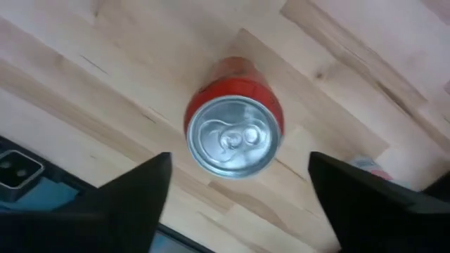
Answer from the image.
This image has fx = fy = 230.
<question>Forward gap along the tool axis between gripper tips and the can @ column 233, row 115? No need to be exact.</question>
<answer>3 cm in the pointing direction.</answer>
